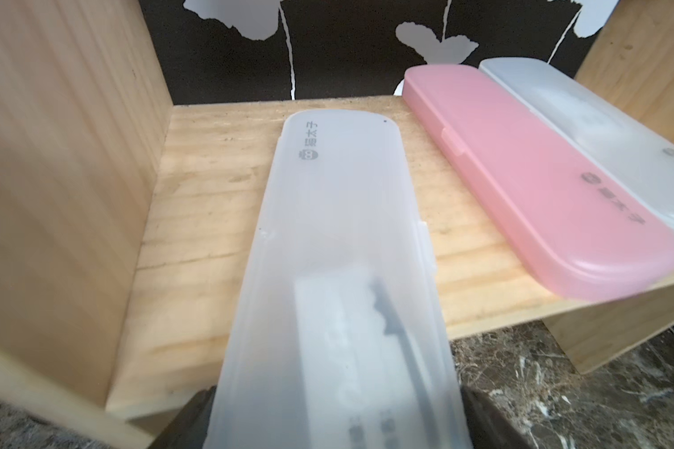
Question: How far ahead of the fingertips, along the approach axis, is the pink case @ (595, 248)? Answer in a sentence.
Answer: The fingertips would draw even with the pink case @ (595, 248) after a forward move of 5.5 centimetres.

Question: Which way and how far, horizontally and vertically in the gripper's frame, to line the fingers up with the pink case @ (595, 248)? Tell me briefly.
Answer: Shift 11.2 centimetres to the right and 2.3 centimetres up.

